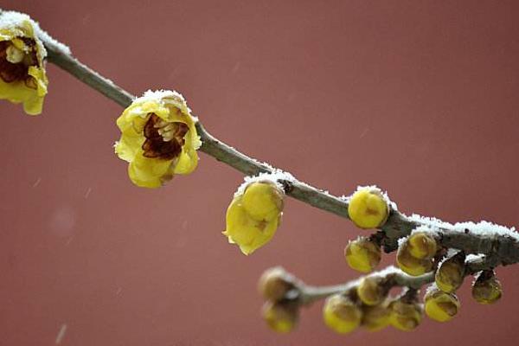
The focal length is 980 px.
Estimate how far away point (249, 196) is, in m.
0.221
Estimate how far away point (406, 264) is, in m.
0.218
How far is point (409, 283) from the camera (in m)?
0.240
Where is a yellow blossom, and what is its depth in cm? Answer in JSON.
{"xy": [157, 138], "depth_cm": 23.3}
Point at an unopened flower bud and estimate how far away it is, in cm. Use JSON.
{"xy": [254, 215], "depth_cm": 22.5}
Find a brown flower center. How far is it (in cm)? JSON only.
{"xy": [163, 138], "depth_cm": 23.3}
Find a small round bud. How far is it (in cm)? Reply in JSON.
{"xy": [368, 208], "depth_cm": 21.9}
